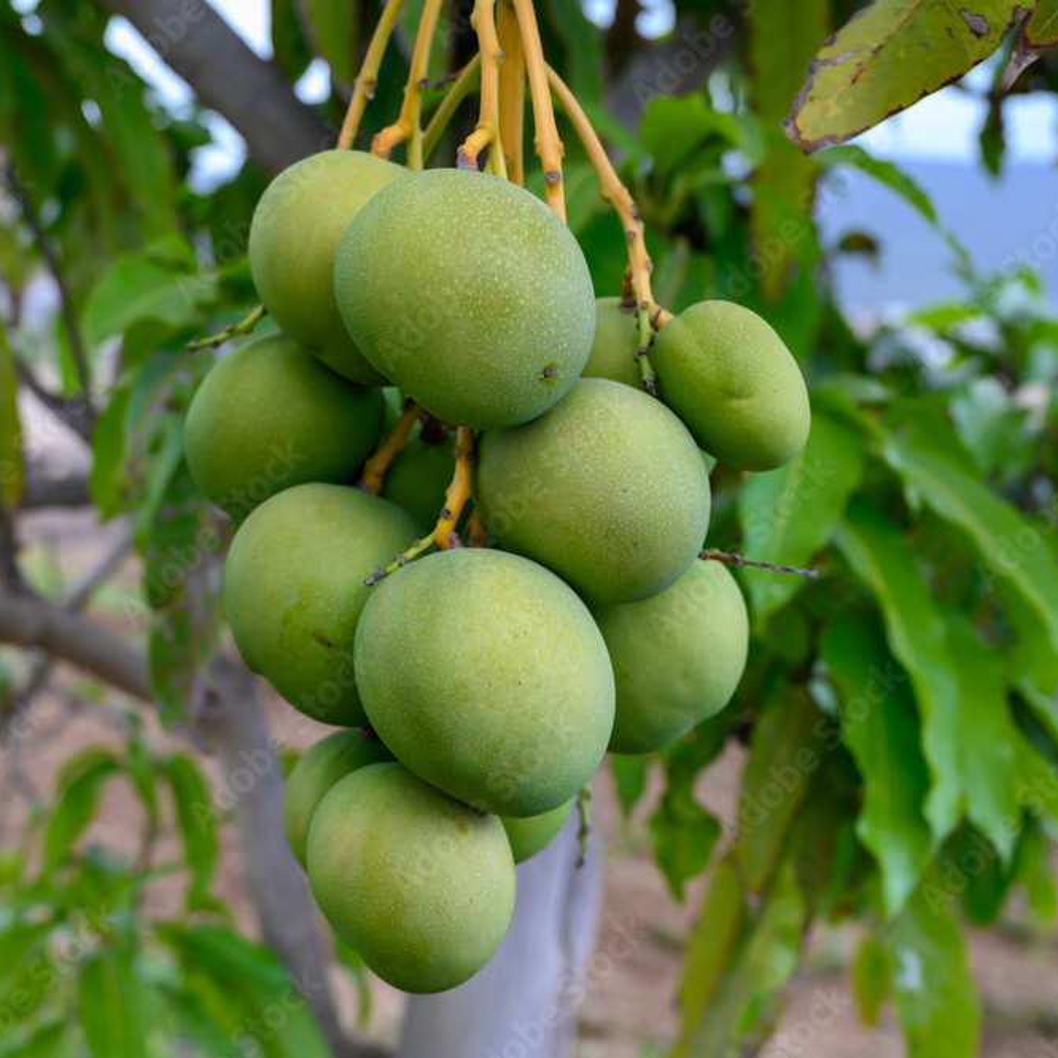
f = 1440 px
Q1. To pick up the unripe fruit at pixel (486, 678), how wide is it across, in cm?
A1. About 8.5 centimetres.

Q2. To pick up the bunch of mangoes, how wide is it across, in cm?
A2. About 17.6 centimetres.

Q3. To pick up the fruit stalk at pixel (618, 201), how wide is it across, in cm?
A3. About 0.7 centimetres.

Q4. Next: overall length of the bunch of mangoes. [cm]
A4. About 25.3 centimetres.

